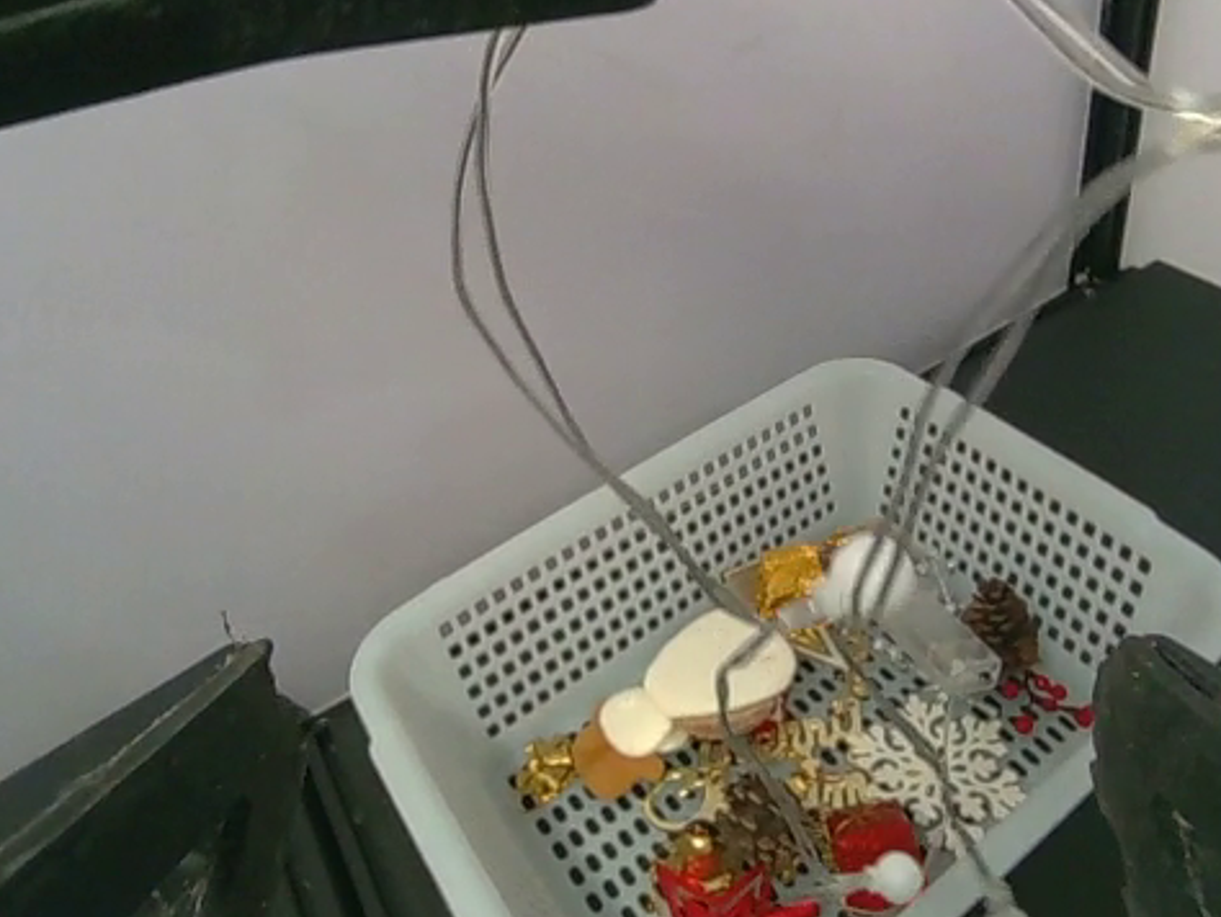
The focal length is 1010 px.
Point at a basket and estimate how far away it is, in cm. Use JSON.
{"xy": [508, 650], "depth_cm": 52.7}
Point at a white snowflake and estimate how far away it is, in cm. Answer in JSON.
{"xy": [972, 745], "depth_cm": 50.3}
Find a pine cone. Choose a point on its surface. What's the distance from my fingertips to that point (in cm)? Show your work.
Where the fingertips would meet: pixel (696, 694), depth ≈ 9.6 cm
Pine cone: pixel (1000, 616), depth ≈ 52.0 cm
Forward = object depth - fingertip depth = 52.0 - 9.6 = 42.4 cm
Right of the fingertips ≈ 17.0 cm
Down from the fingertips ≈ 10.8 cm
Total distance = √(forward² + right² + down²) = √(42.4² + 17.0² + 10.8²) = 46.9 cm
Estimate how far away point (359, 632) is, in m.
0.630
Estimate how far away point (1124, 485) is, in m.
0.641
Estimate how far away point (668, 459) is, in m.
0.558
